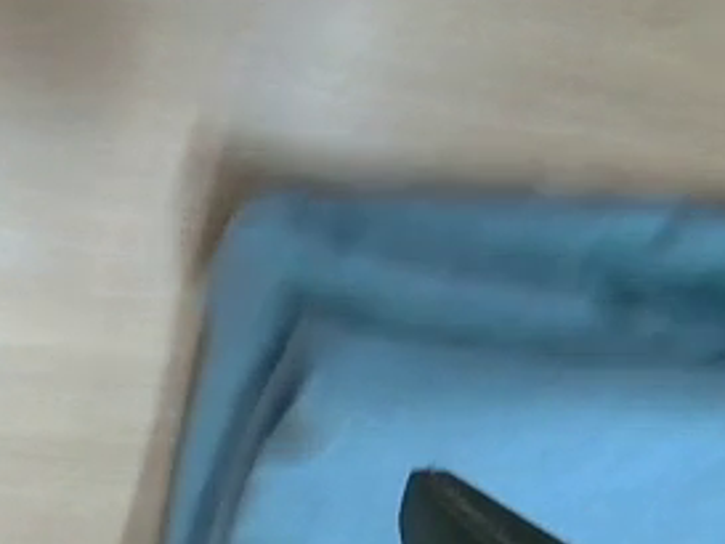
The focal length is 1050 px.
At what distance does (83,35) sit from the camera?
0.183m

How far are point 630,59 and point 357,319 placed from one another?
7.9 cm

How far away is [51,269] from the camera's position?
0.203 m

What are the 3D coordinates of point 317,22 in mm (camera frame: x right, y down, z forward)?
(-9, -46, 199)

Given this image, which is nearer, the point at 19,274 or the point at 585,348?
the point at 19,274

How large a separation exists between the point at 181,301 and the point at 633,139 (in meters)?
0.103

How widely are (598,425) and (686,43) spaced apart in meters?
0.081

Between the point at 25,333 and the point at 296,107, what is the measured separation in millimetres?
72

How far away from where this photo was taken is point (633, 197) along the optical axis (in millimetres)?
247

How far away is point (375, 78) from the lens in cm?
20.9

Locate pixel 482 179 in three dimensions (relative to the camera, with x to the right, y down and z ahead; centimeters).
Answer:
(2.4, -1.9, 23.0)

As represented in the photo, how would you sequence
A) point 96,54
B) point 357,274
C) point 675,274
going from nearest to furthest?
point 96,54, point 357,274, point 675,274

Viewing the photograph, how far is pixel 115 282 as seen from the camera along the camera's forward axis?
8.27 inches

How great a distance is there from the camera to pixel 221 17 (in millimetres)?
192

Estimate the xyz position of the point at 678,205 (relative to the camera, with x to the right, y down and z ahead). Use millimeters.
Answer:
(69, -14, 249)

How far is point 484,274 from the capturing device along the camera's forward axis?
0.223m

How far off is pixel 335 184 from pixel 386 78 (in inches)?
0.91

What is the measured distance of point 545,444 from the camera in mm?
220

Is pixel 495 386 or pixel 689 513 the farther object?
pixel 689 513

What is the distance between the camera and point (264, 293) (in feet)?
0.685

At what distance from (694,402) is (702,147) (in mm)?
58

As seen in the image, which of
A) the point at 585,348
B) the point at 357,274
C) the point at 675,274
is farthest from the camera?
the point at 675,274

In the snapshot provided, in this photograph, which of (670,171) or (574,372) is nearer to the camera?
(574,372)
